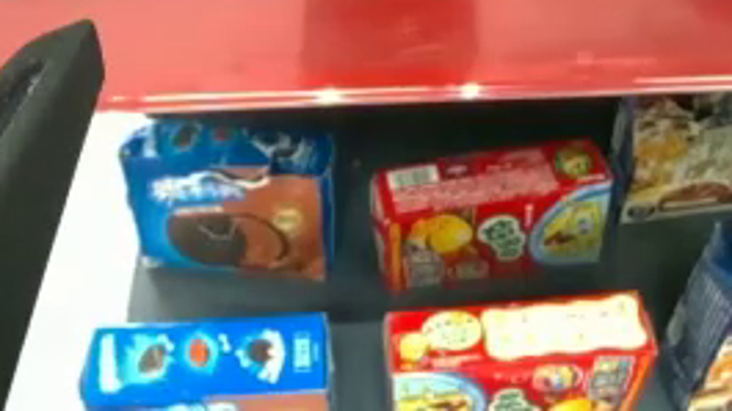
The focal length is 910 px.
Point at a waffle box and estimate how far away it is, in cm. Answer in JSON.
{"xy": [509, 365], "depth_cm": 48.2}
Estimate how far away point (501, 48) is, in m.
0.24
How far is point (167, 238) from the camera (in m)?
0.59
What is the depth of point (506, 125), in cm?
62.1
